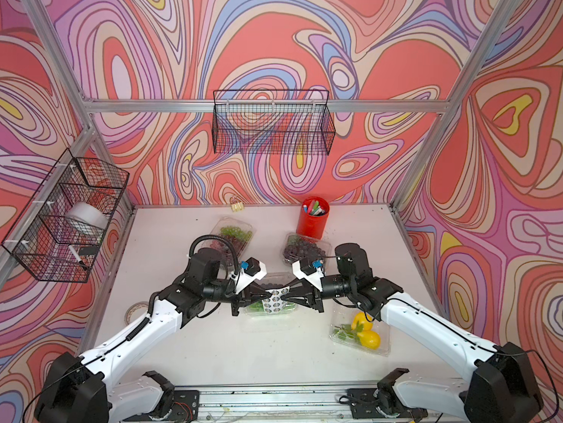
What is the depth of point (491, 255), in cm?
77.2
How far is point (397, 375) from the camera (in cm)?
66.8
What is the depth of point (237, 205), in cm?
120.7
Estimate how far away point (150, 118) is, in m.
0.960
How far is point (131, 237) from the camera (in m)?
1.133
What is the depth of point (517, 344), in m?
0.696
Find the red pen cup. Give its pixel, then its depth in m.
(314, 214), 1.059 m
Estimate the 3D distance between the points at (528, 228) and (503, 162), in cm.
18.5
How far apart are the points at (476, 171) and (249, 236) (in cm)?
75.1
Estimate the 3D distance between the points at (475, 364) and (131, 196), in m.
1.224
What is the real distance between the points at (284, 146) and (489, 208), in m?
0.663
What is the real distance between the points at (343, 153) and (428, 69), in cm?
34.6
